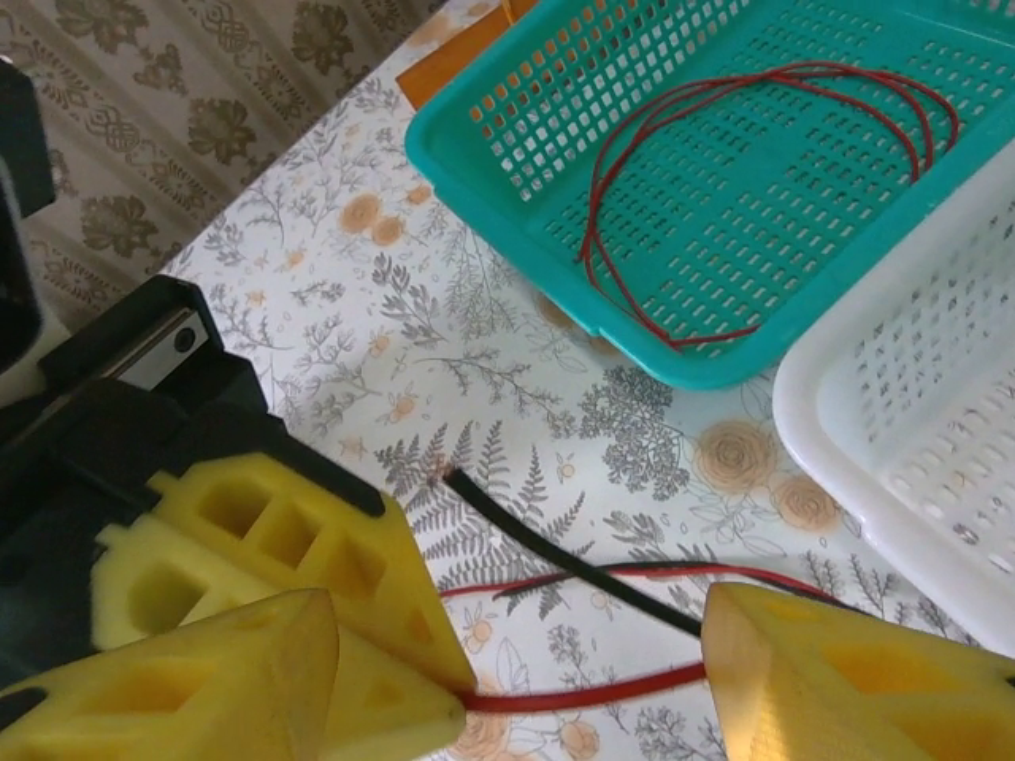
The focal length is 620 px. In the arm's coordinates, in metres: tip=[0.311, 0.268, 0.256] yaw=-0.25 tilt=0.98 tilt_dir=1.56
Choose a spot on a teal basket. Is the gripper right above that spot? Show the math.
Teal basket: at (746, 217)
Spot straight below the gripper: (687, 679)
Gap right in the picture: about 0.075 m
Gap up in the picture: about 0.255 m
Picture right, in the arm's axes = (cos(yaw), sin(yaw)) = (cos(-0.25), sin(-0.25)) = (0.969, -0.247)
Picture up, in the arm's axes = (-sin(yaw), cos(yaw)) = (0.247, 0.969)
Move = gap right * picture right + gap up * picture up = 0.075 * (0.969, -0.247) + 0.255 * (0.247, 0.969) = (0.136, 0.229) m
New position = tip + move = (0.311, 0.268) + (0.136, 0.229) = (0.447, 0.497) m
Length of the move = sqrt(0.136^2 + 0.229^2) = 0.266 m
Lined up (within 0.02 m)? 0.266 >= 0.02, so no
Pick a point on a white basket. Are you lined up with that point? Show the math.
White basket: at (896, 389)
Spot straight below the gripper: (687, 679)
Gap right in the picture: about 0.113 m
Gap up in the picture: about 0.110 m
Picture right, in the arm's axes = (cos(yaw), sin(yaw)) = (cos(-0.25), sin(-0.25)) = (0.969, -0.247)
Picture up, in the arm's axes = (-sin(yaw), cos(yaw)) = (0.247, 0.969)
Move = gap right * picture right + gap up * picture up = 0.113 * (0.969, -0.247) + 0.110 * (0.247, 0.969) = (0.137, 0.079) m
New position = tip + move = (0.311, 0.268) + (0.137, 0.079) = (0.448, 0.347) m
Length of the move = sqrt(0.137^2 + 0.079^2) = 0.158 m
Lined up (within 0.02 m)? 0.158 >= 0.02, so no
